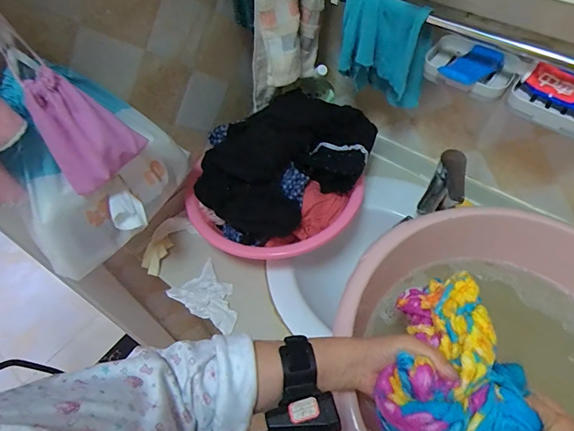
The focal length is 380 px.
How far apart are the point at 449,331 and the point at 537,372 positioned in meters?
0.28

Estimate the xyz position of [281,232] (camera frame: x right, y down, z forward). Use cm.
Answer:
(-0.9, 3.1, 68.8)

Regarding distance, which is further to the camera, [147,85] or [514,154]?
[514,154]

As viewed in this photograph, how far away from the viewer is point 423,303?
430 mm

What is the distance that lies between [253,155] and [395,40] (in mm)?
291

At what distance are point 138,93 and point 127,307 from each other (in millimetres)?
553

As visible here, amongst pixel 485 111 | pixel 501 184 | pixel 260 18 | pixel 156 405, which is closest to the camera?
pixel 156 405

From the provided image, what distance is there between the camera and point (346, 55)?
62.9 centimetres

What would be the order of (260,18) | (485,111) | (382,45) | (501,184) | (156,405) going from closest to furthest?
(156,405)
(260,18)
(382,45)
(485,111)
(501,184)

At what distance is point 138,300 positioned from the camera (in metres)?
0.94

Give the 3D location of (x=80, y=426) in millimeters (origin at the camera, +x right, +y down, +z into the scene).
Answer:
(-139, 141, 256)

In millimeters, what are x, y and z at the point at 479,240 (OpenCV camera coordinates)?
(319, 41, 633)

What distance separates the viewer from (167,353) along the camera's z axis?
37.6 cm

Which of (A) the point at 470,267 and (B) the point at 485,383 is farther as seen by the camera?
(A) the point at 470,267

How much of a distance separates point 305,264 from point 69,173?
1.498 feet

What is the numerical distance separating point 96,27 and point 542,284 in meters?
0.77

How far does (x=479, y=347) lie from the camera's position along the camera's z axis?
0.36 m

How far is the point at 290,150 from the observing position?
66.3cm

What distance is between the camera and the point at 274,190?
0.66 meters

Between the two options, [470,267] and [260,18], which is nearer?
[260,18]

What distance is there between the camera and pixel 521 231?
605 millimetres

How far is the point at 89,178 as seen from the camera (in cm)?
47.4

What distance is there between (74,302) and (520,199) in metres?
1.67
